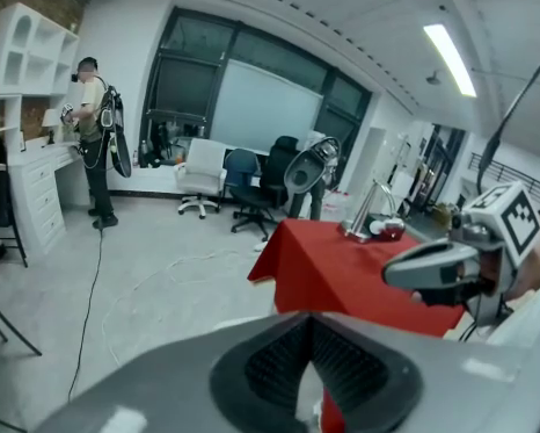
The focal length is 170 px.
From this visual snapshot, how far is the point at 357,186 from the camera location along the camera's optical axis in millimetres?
2995

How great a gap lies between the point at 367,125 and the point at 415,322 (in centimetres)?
358.1

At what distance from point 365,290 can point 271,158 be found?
195.1 centimetres

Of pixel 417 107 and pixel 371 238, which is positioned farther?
pixel 417 107

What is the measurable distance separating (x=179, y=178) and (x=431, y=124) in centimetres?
569.0

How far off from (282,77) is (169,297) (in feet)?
10.098

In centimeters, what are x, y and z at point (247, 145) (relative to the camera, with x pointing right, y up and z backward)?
(-37.5, 110.9, -269.8)

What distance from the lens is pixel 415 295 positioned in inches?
6.34

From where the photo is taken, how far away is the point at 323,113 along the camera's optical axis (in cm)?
269.3

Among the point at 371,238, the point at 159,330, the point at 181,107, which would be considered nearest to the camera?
the point at 371,238

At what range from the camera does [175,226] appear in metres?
1.807

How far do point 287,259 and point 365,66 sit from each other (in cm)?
341.7

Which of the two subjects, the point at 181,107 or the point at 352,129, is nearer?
the point at 181,107

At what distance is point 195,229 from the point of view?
1854 millimetres

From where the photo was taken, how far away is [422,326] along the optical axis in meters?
0.269

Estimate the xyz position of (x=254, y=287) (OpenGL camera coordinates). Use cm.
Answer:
(-13.4, -54.9, -131.6)

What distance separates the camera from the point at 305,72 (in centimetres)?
240.6

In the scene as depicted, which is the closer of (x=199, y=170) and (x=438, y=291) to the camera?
(x=438, y=291)

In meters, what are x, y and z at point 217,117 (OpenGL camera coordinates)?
(-0.790, 1.399, -2.356)

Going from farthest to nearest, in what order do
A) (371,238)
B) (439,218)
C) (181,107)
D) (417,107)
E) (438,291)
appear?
(439,218), (417,107), (181,107), (371,238), (438,291)

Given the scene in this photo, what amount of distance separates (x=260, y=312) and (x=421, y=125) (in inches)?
203.09

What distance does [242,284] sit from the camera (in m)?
1.309

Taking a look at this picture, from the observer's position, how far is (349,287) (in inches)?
14.91
